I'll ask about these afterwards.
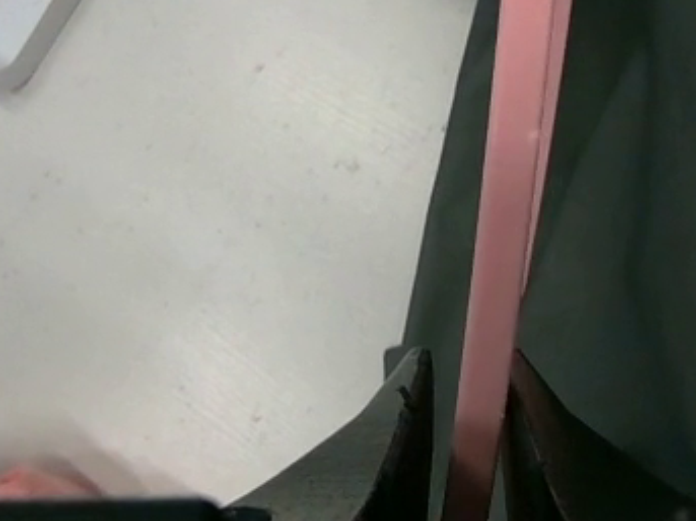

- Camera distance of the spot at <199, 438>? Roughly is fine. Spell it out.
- forty-two centimetres
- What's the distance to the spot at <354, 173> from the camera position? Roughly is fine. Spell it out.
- forty-one centimetres
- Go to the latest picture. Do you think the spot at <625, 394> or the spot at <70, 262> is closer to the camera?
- the spot at <625, 394>
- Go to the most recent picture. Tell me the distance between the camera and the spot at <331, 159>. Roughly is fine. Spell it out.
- forty-two centimetres
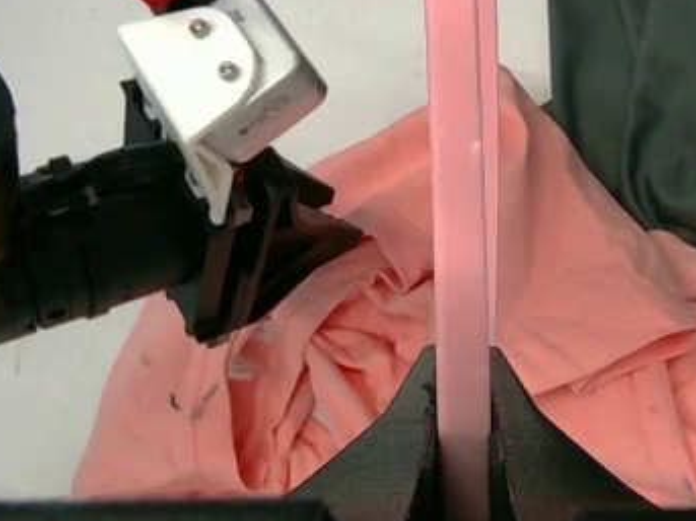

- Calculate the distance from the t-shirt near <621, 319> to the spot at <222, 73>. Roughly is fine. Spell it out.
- twenty centimetres
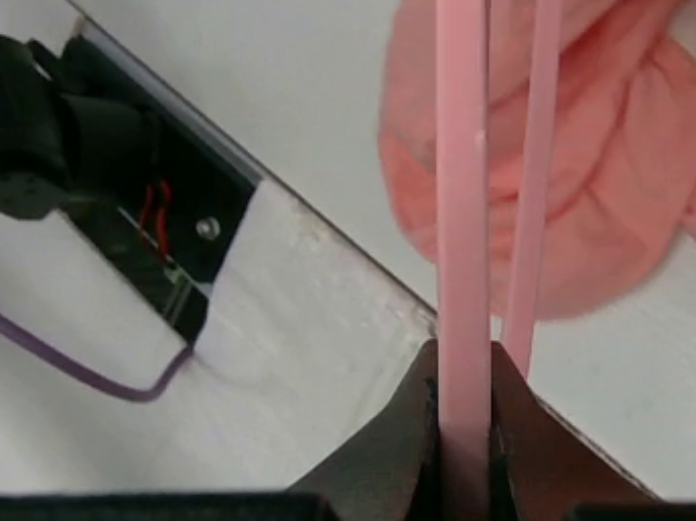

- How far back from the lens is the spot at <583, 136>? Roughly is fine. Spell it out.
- thirty-four centimetres
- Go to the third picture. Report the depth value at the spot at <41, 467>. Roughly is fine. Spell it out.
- sixty-one centimetres
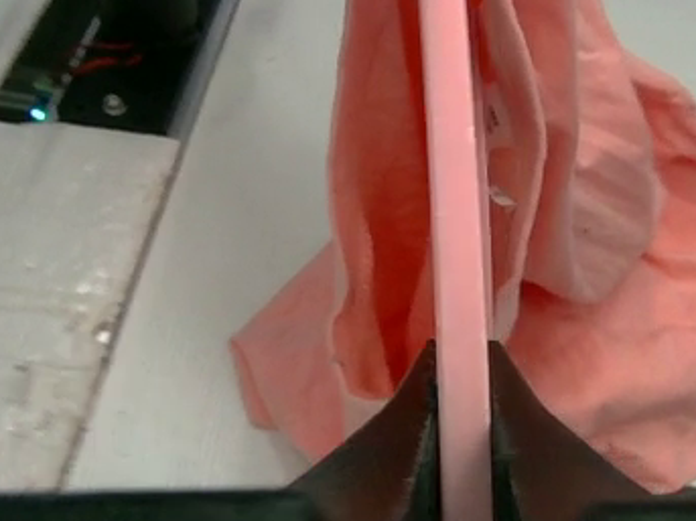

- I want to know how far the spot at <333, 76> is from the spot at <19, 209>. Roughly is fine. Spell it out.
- twenty-three centimetres
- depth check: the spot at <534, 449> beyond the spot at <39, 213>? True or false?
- false
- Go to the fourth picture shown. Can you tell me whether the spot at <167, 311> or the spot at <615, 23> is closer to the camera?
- the spot at <167, 311>
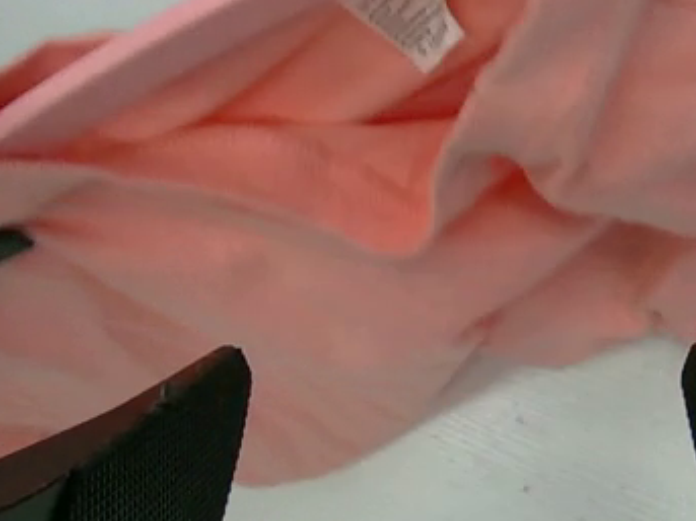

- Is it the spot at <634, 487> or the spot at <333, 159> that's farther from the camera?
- the spot at <634, 487>
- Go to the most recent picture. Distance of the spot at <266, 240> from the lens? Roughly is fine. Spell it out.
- twenty-six centimetres
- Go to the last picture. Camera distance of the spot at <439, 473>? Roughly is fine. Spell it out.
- forty-four centimetres
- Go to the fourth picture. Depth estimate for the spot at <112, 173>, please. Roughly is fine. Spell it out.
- fifty-two centimetres
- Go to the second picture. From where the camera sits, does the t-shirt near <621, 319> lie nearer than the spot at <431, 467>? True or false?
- false
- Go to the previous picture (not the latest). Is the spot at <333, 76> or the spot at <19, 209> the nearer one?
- the spot at <19, 209>
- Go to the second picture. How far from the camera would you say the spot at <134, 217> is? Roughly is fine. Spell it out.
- thirty centimetres
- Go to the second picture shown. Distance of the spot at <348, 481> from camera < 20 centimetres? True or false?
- true
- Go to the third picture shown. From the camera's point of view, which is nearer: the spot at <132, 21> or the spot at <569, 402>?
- the spot at <569, 402>
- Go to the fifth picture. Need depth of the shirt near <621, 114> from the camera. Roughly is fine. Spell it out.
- twenty-one centimetres
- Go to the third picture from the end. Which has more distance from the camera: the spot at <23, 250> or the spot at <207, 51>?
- the spot at <23, 250>
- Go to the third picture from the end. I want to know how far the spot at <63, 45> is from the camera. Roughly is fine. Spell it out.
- fifty-eight centimetres
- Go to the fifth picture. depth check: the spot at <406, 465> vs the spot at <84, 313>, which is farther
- the spot at <406, 465>
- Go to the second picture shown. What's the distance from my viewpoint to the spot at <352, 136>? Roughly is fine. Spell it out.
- fifty-two centimetres
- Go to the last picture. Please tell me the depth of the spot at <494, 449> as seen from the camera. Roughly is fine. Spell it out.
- forty-two centimetres
